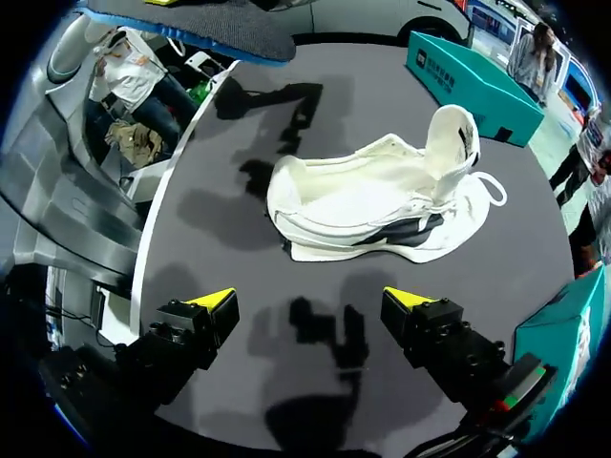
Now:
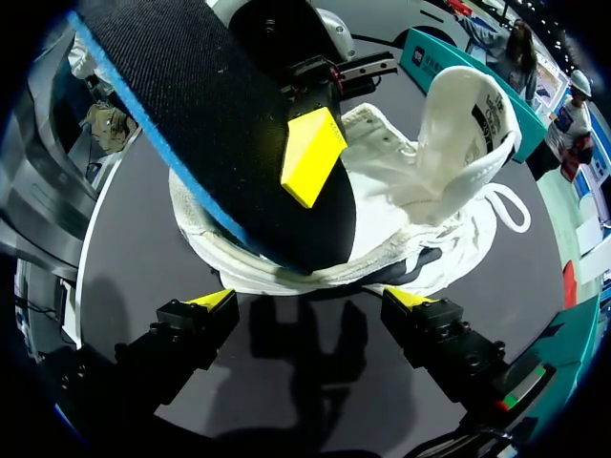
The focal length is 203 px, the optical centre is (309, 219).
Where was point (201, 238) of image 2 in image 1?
[297, 215]
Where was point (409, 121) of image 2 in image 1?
[418, 123]
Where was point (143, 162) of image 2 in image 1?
[198, 171]
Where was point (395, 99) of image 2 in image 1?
[405, 104]
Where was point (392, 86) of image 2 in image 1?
[402, 90]
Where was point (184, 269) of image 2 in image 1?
[257, 251]
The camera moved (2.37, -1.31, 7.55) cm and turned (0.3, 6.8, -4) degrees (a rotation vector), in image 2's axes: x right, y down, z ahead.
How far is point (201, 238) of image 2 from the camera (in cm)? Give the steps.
In image 1: (297, 215)
Lens distortion: too large to triangulate
Depth: about 9.0 cm
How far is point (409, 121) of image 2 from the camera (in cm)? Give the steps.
In image 1: (418, 123)
Lens distortion: too large to triangulate
Depth: about 28.7 cm
